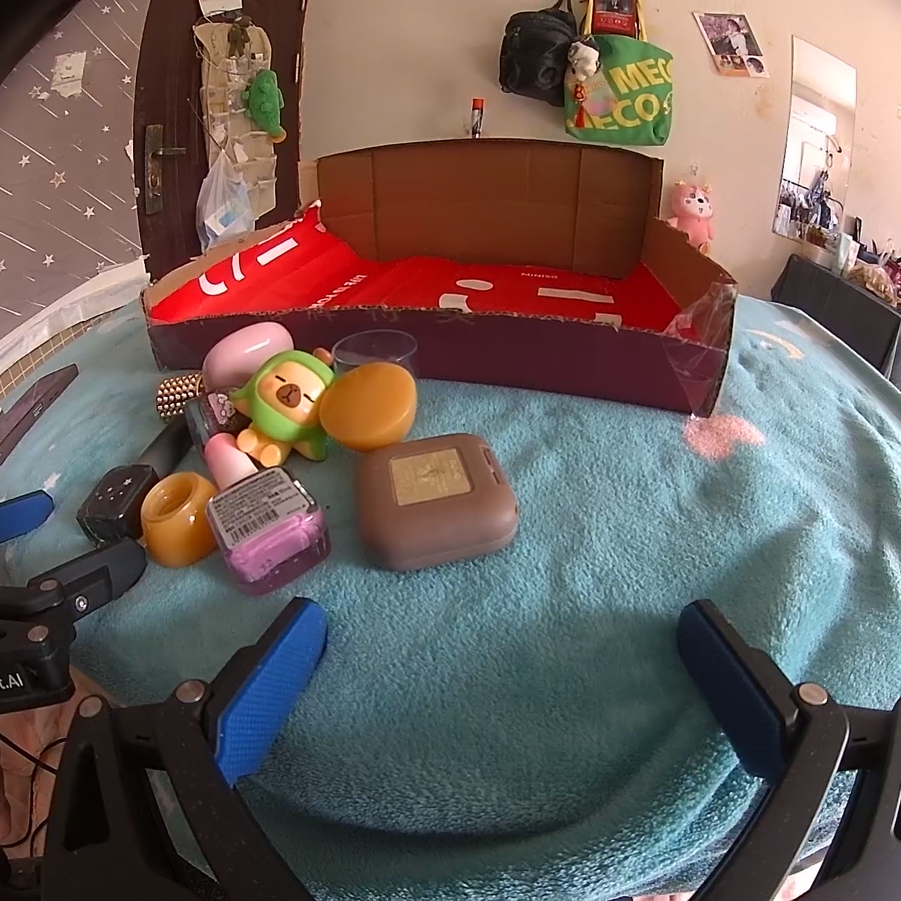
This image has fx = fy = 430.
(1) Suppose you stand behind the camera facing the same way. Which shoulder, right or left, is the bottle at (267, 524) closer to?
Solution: Left.
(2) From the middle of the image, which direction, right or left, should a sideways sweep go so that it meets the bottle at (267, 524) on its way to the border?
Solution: Left.
